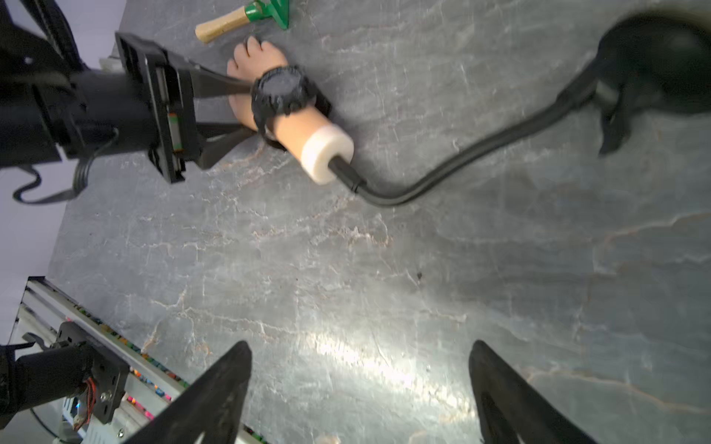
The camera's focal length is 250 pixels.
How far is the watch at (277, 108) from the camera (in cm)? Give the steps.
True span ≈ 6.6 cm
Endpoints: (256, 126), (311, 81)
Span in pixels = √((311 − 256)² + (126 − 81)²) = 71 px
Depth = focal length × true span ÷ span in pixels = 250 × 6.6 ÷ 71 = 23.2 cm
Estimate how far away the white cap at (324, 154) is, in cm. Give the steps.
True span ≈ 4.8 cm
Endpoints: (308, 175), (344, 131)
Span in pixels = √((344 − 308)² + (175 − 131)²) = 57 px
Depth = focal length × true span ÷ span in pixels = 250 × 4.8 ÷ 57 = 21.1 cm
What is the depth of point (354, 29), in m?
0.27
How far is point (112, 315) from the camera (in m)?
0.36
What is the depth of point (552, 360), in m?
0.16
